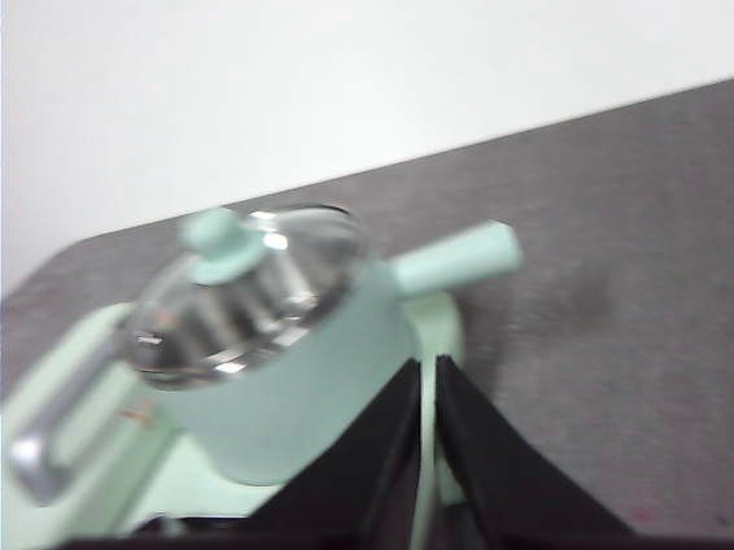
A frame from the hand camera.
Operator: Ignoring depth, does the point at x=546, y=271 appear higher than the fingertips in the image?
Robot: Yep.
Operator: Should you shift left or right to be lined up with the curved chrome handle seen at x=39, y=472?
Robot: Left.
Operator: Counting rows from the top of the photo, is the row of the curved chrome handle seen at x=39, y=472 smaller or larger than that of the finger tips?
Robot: Larger.
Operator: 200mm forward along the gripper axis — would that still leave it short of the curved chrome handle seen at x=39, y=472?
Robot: Nope.
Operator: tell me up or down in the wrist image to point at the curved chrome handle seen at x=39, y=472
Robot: Down.
